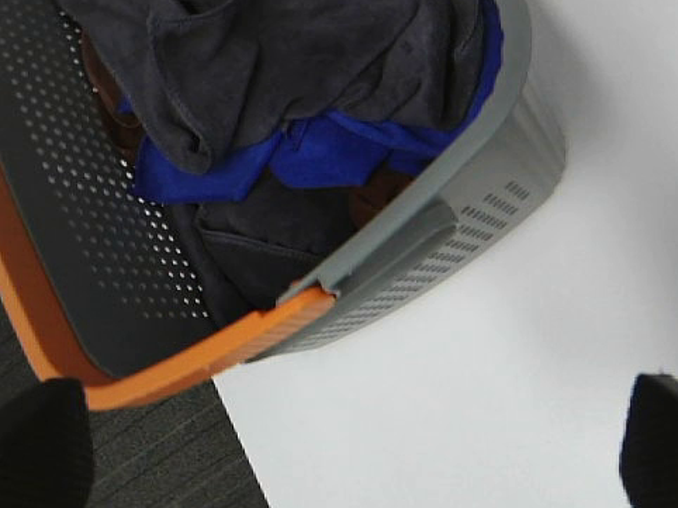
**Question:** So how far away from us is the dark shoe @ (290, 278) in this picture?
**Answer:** no dark shoe in this image

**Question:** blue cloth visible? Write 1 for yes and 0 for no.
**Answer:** 1

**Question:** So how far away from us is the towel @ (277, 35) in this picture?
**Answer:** 40.8 cm

